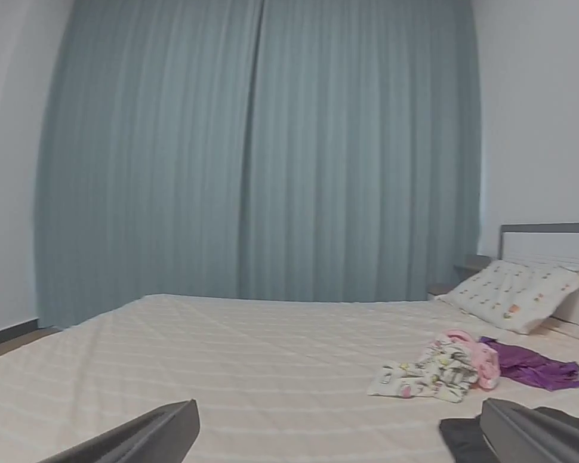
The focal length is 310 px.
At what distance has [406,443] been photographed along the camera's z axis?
451 mm

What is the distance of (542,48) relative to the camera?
1.16 meters

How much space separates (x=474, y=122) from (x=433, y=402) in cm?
200.0

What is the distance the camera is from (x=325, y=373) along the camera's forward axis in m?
0.77

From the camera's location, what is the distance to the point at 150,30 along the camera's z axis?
207.4cm

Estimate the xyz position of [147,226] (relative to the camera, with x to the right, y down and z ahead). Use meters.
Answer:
(-0.969, -0.042, 2.063)

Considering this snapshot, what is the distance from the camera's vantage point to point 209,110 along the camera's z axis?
2.03m

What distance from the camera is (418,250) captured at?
6.366ft

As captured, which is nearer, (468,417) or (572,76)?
(468,417)

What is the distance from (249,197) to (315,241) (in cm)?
50.9

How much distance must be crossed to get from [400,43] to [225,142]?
1406 mm

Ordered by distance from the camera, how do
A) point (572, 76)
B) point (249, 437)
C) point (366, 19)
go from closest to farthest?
point (249, 437) → point (572, 76) → point (366, 19)

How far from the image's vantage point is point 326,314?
1374 mm

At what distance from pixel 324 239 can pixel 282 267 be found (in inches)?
12.70

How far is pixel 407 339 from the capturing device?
1009 millimetres

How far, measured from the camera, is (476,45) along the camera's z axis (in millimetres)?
1867

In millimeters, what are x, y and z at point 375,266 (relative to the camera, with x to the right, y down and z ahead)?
(552, 225, 1949)

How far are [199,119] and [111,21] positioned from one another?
1283 millimetres

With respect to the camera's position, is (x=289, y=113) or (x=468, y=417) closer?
(x=468, y=417)

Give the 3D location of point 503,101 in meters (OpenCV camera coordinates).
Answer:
(1.297, -0.842, 1.575)

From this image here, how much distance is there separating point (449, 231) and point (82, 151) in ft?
8.84

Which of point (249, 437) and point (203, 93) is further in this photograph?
point (203, 93)

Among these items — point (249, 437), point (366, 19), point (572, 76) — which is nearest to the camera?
point (249, 437)
